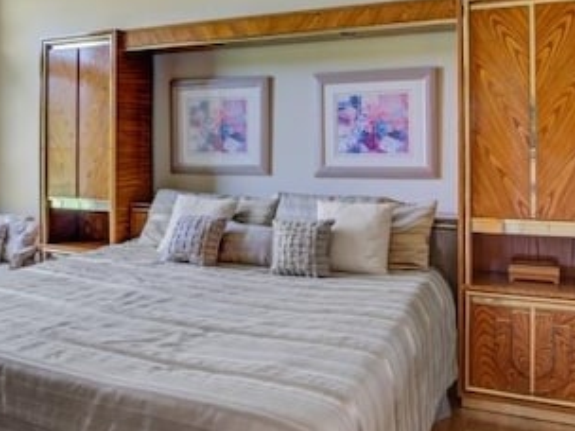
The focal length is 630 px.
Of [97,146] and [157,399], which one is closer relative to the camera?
[157,399]

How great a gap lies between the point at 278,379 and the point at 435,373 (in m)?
1.33

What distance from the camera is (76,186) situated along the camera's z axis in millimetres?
4517

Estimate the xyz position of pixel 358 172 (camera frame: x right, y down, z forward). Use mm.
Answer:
(433, -276, 4043)

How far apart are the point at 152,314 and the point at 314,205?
1.53m

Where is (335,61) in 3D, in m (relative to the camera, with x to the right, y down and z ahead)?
(0.30, -0.99, 4.05)

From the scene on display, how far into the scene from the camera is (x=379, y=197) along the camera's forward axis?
3962 mm

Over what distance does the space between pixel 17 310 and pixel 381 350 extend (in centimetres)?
144

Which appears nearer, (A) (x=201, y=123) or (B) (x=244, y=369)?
(B) (x=244, y=369)

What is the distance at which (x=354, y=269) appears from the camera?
3433 millimetres

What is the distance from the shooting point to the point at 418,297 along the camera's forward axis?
9.96 feet

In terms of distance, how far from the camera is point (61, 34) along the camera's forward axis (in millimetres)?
4817

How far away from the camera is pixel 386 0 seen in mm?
3839

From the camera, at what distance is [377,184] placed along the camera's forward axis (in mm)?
4023

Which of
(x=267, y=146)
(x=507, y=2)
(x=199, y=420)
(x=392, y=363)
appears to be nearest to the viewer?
(x=199, y=420)

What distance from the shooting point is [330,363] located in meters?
2.07

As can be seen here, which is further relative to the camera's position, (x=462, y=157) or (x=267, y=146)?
(x=267, y=146)

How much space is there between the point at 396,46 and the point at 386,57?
0.29 ft

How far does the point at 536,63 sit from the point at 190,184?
2399 millimetres

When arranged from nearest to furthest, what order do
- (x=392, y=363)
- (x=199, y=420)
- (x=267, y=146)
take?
(x=199, y=420) < (x=392, y=363) < (x=267, y=146)

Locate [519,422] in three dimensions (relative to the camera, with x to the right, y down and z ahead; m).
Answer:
(1.12, 1.00, 3.36)

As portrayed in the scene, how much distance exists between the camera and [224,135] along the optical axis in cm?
438

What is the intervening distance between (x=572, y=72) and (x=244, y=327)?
206 centimetres
